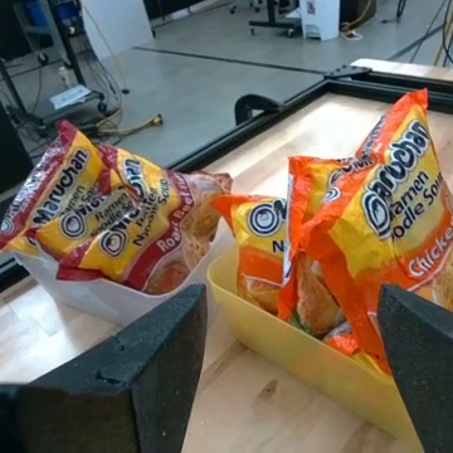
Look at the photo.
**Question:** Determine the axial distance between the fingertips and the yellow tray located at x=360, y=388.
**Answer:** about 8.8 cm

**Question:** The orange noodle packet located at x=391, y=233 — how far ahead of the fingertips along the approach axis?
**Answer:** about 8.9 cm

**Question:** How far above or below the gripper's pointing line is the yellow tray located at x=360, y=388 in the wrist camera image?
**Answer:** 10.6 cm down

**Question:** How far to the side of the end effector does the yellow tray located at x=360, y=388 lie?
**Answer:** 4.8 cm to the right

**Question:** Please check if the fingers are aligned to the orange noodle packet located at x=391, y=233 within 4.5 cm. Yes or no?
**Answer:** no

